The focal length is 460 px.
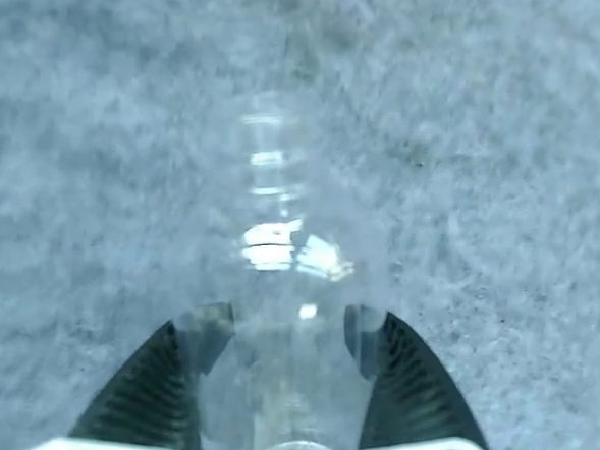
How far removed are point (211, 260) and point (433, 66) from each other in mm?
86

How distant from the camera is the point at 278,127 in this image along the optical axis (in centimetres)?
13.0

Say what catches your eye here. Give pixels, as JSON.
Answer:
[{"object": "clear bottle", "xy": [284, 267]}]

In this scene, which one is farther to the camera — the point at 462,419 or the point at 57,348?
the point at 57,348

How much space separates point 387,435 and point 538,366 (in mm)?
82

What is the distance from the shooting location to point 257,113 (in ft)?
0.434

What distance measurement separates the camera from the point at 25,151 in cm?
13.1

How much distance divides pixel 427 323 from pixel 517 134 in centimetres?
6.3

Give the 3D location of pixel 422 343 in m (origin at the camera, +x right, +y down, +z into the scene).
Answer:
(0.028, 0.027, 0.104)

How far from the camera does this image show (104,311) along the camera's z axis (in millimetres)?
135

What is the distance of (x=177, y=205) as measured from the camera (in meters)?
0.134

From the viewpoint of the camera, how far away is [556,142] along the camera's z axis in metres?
0.139

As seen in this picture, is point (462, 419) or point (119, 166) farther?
point (119, 166)

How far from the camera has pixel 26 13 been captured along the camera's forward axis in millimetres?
129

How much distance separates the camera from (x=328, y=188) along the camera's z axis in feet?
0.426

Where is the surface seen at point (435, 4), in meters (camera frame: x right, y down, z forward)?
(0.040, -0.064, 0.134)

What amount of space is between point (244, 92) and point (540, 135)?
89 millimetres
